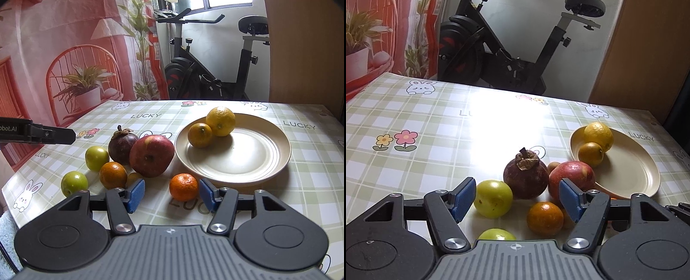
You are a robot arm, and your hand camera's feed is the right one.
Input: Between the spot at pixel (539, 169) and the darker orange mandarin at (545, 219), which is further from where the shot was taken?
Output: The spot at pixel (539, 169)
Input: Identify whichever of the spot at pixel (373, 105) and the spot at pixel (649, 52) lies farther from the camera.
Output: The spot at pixel (649, 52)
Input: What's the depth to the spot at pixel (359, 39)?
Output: 0.429 m
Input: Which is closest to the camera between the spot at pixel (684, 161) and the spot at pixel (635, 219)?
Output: The spot at pixel (635, 219)
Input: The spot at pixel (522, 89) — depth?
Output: 1.158 m
